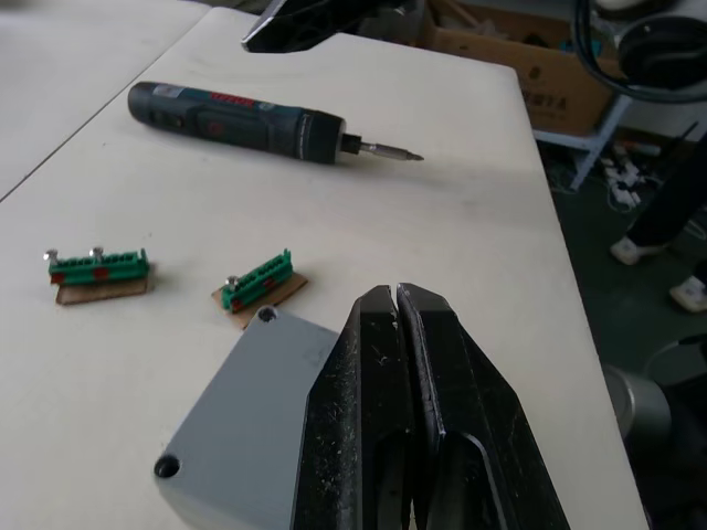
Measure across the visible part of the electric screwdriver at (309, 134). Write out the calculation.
True size ≈ 23.5 cm
Opposite edges: (128, 100), (419, 155)
Size in the image = √((419 - 128)² + (155 - 100)²) = 296 px
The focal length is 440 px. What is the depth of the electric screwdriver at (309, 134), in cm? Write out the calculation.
Distance from the camera = focal length · true size / size in the image = 440 · 23.5 / 296 = 34.9 cm
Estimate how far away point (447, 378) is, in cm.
6.4
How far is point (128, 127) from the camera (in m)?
0.352
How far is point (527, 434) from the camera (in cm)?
6.1
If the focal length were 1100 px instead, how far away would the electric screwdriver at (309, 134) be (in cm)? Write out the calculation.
Distance from the camera = focal length · true size / size in the image = 1100 · 23.5 / 296 = 87.3 cm
